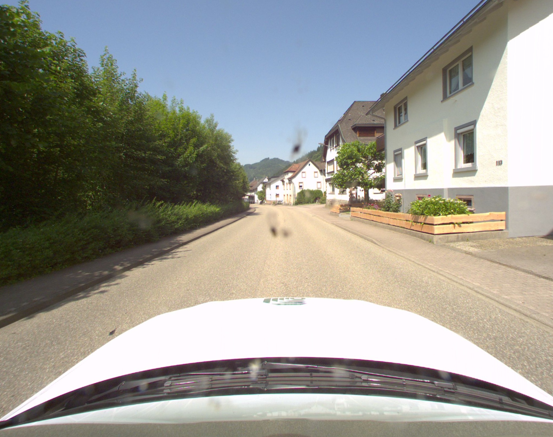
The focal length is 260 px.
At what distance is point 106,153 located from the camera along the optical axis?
979 cm

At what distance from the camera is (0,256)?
16.7 feet

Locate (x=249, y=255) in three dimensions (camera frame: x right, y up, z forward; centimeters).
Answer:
(-74, -101, 743)

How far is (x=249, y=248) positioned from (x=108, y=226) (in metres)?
4.25

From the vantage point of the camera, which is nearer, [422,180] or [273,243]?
[273,243]

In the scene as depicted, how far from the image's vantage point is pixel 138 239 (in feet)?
31.7

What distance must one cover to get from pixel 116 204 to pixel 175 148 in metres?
7.22

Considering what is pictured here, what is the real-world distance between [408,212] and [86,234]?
10.8 metres

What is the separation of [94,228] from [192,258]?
111 inches

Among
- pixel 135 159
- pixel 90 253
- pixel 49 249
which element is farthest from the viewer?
pixel 135 159

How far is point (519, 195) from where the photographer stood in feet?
26.1

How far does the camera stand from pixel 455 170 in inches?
404

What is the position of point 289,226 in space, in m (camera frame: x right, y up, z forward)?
(0.80, -0.41, 15.55)

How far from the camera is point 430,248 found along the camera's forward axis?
295 inches

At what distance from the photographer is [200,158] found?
825 inches

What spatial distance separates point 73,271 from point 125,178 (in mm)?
9646

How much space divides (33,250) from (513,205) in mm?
12844

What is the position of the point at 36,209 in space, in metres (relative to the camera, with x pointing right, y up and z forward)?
(-7.49, 0.31, 8.27)

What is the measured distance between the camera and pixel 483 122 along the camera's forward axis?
8.72 metres

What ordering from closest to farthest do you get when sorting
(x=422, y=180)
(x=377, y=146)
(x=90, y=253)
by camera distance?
(x=90, y=253) → (x=422, y=180) → (x=377, y=146)

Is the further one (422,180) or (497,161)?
(422,180)

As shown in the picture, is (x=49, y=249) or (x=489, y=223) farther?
(x=489, y=223)

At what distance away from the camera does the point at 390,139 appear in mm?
16356
